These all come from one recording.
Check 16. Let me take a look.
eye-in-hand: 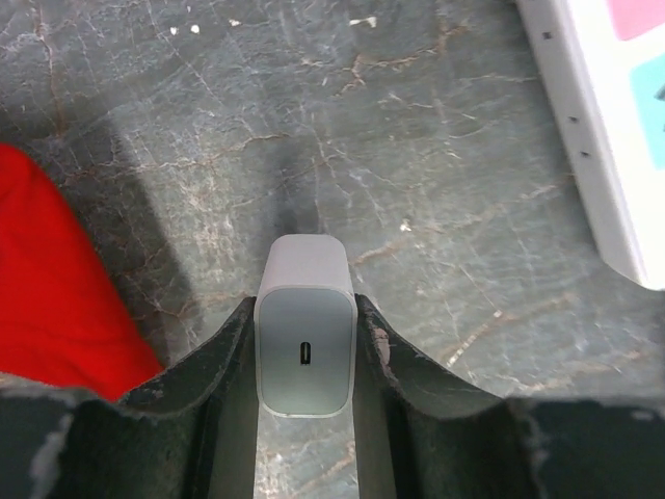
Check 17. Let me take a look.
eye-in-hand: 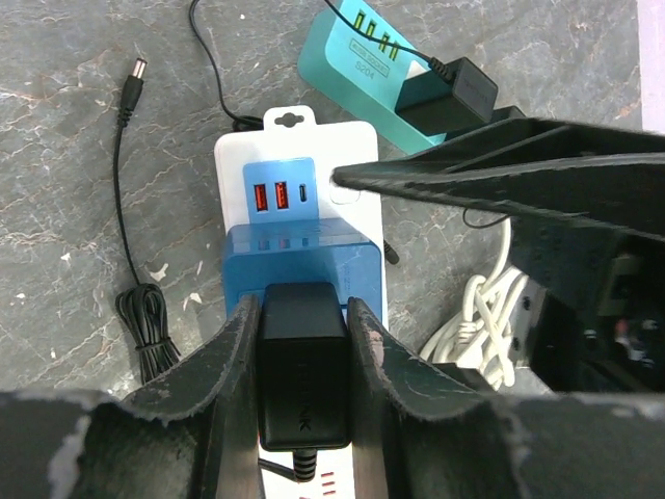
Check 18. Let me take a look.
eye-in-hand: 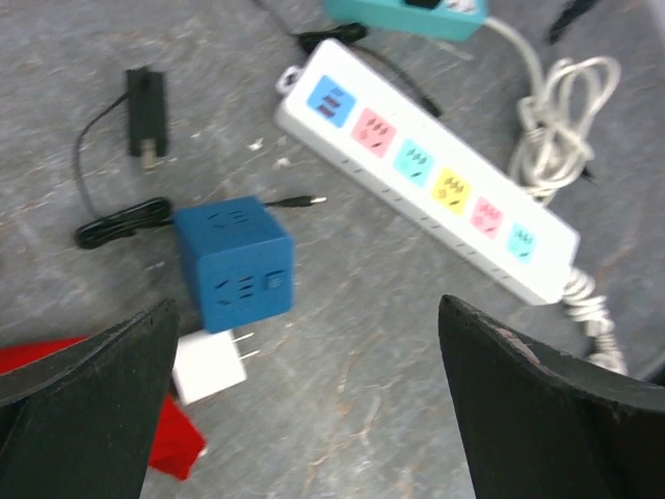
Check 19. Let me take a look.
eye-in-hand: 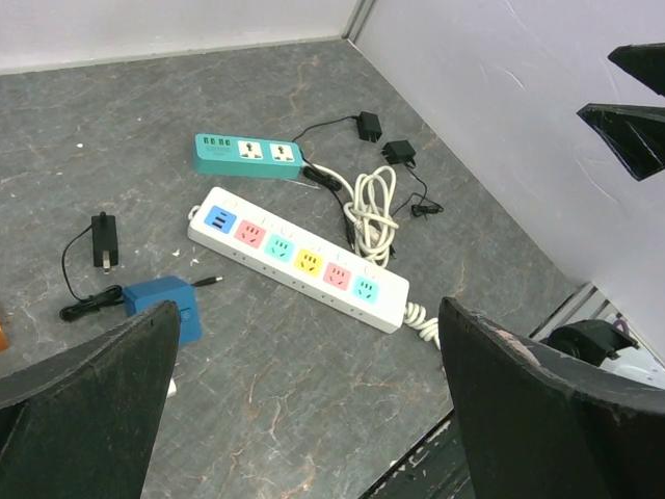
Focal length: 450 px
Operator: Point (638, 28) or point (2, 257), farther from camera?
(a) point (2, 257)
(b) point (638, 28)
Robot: b
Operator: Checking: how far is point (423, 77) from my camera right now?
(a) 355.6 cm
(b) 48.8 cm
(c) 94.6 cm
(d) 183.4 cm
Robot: c
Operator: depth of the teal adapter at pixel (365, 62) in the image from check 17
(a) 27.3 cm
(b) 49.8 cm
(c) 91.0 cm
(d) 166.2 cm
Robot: a
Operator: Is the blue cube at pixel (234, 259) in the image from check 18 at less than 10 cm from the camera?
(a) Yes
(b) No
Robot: b
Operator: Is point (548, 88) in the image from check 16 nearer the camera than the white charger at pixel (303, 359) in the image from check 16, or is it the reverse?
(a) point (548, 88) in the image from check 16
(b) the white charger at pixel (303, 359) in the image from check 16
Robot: b
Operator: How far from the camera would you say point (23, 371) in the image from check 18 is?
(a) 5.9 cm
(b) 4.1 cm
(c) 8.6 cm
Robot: c
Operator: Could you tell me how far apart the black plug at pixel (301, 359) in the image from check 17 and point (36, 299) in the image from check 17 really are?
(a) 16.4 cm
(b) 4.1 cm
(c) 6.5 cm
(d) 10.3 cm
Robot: a
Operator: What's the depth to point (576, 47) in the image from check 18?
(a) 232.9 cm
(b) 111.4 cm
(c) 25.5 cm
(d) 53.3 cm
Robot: d
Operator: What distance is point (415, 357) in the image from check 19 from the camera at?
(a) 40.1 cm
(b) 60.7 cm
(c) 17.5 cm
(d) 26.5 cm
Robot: b
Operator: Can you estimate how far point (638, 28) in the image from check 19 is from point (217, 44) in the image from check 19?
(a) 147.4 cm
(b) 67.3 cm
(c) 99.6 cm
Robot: b
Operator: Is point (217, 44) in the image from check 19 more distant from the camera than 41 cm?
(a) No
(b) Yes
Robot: b
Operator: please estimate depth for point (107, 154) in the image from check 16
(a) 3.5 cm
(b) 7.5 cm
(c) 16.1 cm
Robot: c
